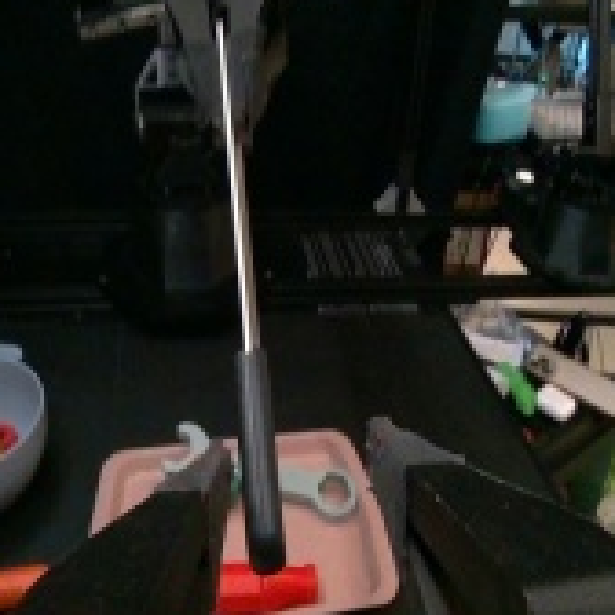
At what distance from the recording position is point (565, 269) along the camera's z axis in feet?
2.661

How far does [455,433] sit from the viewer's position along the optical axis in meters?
0.571

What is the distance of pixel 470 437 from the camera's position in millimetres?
568

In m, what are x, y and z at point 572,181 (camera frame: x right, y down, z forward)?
(0.363, -0.129, 0.805)

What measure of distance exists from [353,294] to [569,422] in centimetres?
42.9

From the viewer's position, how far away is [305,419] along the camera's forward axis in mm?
565

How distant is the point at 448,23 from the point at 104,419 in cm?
63.5

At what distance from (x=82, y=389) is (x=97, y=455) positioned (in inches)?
3.15

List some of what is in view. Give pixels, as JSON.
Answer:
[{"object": "cleaver", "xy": [243, 261]}]

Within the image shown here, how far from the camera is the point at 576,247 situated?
0.799 metres

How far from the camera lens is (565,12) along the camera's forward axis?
1.258m

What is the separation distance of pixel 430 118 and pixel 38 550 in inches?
28.34

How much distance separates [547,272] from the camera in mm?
810

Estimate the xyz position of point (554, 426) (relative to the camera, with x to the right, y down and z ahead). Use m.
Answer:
(0.393, 0.143, 0.913)

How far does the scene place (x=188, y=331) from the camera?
65.0cm
